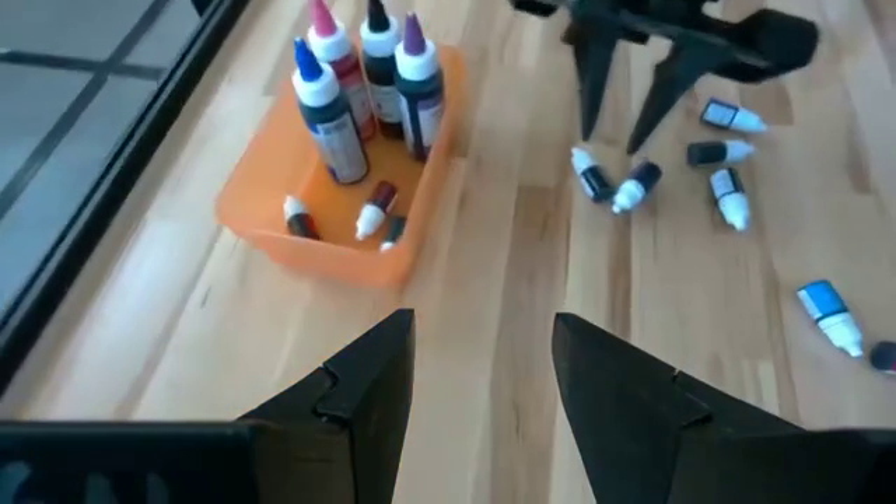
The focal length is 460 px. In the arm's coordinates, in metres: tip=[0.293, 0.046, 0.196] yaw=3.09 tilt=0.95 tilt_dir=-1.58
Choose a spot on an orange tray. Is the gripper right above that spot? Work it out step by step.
Orange tray: at (282, 168)
Where the gripper would land: (490, 469)
Offset right in the image ≈ -0.152 m
Offset up in the image ≈ 0.206 m
Image right, in the arm's axes = (cos(yaw), sin(yaw)) = (cos(3.09), sin(3.09)) = (-0.999, 0.052)
Image up, in the arm's axes = (-sin(yaw), cos(yaw)) = (-0.052, -0.999)
Move = offset right * image right + offset up * image up = -0.152 * (-0.999, 0.052) + 0.206 * (-0.052, -0.999) = (0.141, -0.214) m
Goal = tip + move = (0.293, 0.046) + (0.141, -0.214) = (0.434, -0.168) m
Length of the move = sqrt(0.141^2 + (-0.214)^2) = 0.256 m
Lined up (within 0.02 m)? 0.256 >= 0.02, so no
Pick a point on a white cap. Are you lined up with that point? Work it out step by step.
White cap: at (378, 41)
Where the gripper would land: (490, 469)
Offset right in the image ≈ -0.065 m
Offset up in the image ≈ 0.249 m
Image right, in the arm's axes = (cos(yaw), sin(yaw)) = (cos(3.09), sin(3.09)) = (-0.999, 0.052)
Image up, in the arm's axes = (-sin(yaw), cos(yaw)) = (-0.052, -0.999)
Move = offset right * image right + offset up * image up = -0.065 * (-0.999, 0.052) + 0.249 * (-0.052, -0.999) = (0.052, -0.252) m
Goal = tip + move = (0.293, 0.046) + (0.052, -0.252) = (0.345, -0.206) m
Length of the move = sqrt(0.052^2 + (-0.252)^2) = 0.257 m
Lined up (within 0.02 m)? 0.257 >= 0.02, so no
